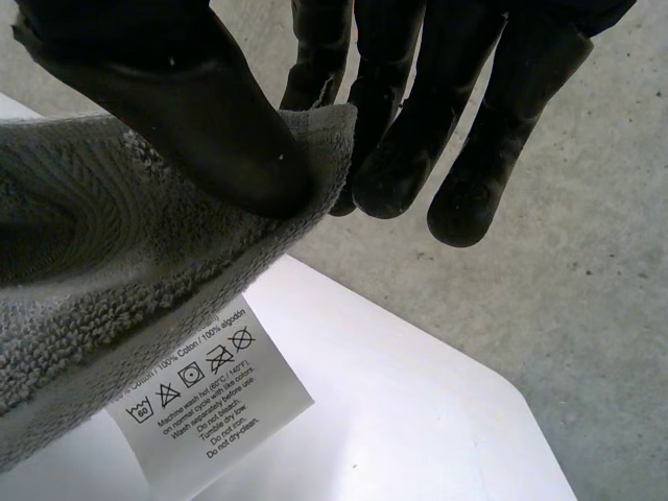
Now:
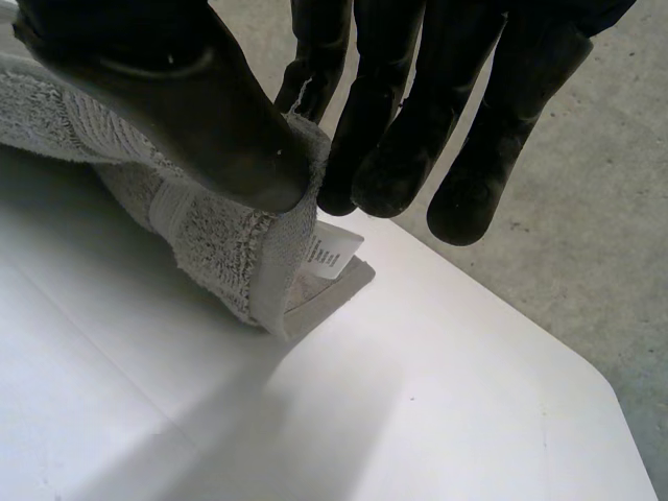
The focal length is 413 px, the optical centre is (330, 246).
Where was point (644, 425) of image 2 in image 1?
[551, 423]
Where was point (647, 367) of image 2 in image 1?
[547, 371]
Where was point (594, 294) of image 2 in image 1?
[496, 312]
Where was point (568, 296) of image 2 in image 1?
[475, 316]
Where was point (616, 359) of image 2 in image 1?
[521, 368]
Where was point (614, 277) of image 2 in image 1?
[510, 293]
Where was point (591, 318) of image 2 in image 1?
[496, 334]
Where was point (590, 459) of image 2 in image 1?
[520, 479]
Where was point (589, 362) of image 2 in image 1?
[500, 374]
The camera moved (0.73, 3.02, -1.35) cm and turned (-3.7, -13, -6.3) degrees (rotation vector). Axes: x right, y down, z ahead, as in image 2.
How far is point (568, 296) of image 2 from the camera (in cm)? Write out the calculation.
Same point in image 1: (475, 316)
Lens distortion: small
With the camera's turn undone = (475, 316) rotated by (3.7, 13, 6.3) degrees = (581, 318)
Parallax in y = 318 − 296 = 22 px
Pixels from centre = 318 − 246 = 72 px
Depth = (focal length × move down − pixels from centre × move ahead) / parallax = (413 × 3.02 − 72 × (-1.35)) / 22 = (1247.26 − (-97.2)) / 22 = 1344.46 / 22 = 61.1 cm
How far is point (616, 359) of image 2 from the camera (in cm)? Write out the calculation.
Same point in image 1: (521, 368)
Lens distortion: small
With the camera's turn undone = (521, 368) rotated by (3.7, 13, 6.3) degrees = (629, 383)
Parallax in y = 383 − 359 = 24 px
Pixels from centre = 383 − 246 = 137 px
Depth = (focal length × move down − pixels from centre × move ahead) / parallax = (413 × 3.02 − 137 × (-1.35)) / 24 = (1247.26 − (-184.95)) / 24 = 1432.21 / 24 = 59.7 cm
